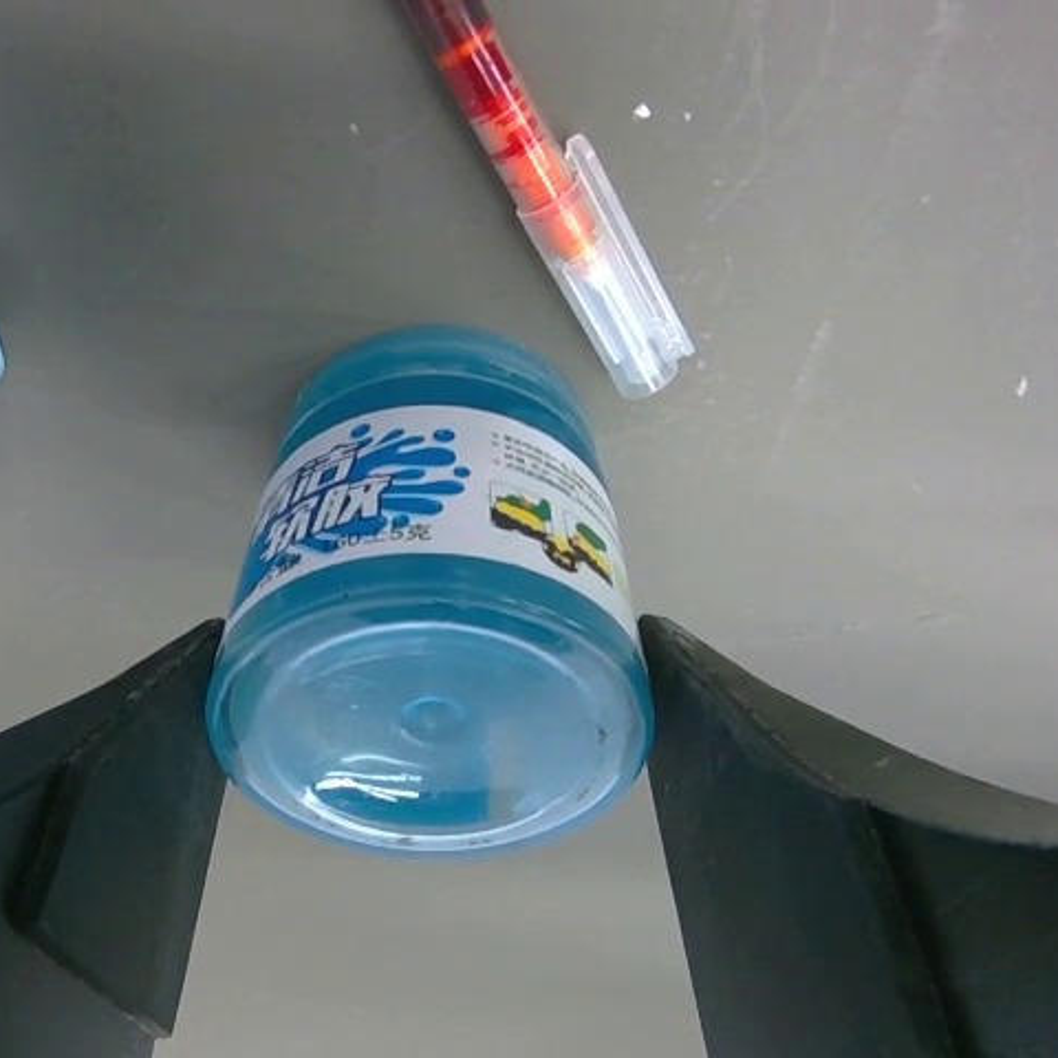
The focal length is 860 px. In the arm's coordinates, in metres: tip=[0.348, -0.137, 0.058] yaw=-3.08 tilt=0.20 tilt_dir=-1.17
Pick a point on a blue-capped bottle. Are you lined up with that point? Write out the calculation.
Blue-capped bottle: at (430, 684)
Going straight down, the gripper lands at: (436, 640)
Gap right in the image ~ 0.002 m
Gap up in the image ~ 0.022 m, ignoring height (the point only appears below the landing spot because of the viewpoint)
Image right, in the arm's axes = (cos(yaw), sin(yaw)) = (cos(-3.08), sin(-3.08)) = (-0.998, -0.062)
Image up, in the arm's axes = (-sin(yaw), cos(yaw)) = (0.062, -0.998)
Move = gap right * image right + gap up * image up = 0.002 * (-0.998, -0.062) + 0.022 * (0.062, -0.998) = (-0.001, -0.022) m
Target = tip + move = (0.348, -0.137) + (-0.001, -0.022) = (0.347, -0.159) m
Distance to move = sqrt((-0.001)**2 + (-0.022)**2) = 0.022 m
Lined up (within 0.02 m)? 0.022 >= 0.02, so no
